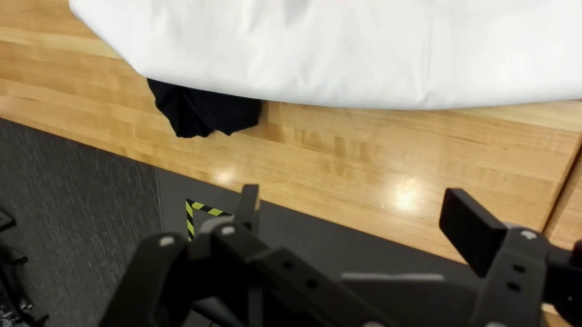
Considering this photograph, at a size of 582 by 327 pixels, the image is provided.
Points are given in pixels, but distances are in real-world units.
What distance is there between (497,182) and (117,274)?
297.8 cm

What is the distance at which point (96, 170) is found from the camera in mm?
2315

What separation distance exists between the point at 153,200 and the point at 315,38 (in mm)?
2042

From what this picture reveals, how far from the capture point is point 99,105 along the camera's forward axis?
58.1 centimetres

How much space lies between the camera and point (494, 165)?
1.134 ft

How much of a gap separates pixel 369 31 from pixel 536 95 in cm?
16.0

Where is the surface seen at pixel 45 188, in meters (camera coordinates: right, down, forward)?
(-2.016, 0.205, 2.731)

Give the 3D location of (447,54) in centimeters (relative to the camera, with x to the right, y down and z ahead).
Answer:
(14.5, -10.2, 31.1)

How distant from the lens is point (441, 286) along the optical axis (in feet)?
0.304

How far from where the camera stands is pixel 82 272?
2975 millimetres

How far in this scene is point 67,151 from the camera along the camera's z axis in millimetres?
2395

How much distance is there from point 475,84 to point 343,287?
29.3cm

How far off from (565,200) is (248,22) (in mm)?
367

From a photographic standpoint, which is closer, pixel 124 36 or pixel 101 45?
pixel 124 36

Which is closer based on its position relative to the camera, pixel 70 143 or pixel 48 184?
pixel 70 143

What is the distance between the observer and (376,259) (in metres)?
1.525

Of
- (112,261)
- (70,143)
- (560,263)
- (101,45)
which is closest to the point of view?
(560,263)

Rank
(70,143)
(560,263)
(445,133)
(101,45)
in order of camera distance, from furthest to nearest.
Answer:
(70,143), (101,45), (445,133), (560,263)

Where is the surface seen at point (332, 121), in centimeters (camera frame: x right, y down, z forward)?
(5.0, -5.0, 40.6)

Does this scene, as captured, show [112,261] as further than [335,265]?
Yes

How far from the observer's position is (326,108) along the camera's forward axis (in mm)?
403

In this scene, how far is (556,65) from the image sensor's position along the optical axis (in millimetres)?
284

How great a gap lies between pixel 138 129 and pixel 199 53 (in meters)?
0.258
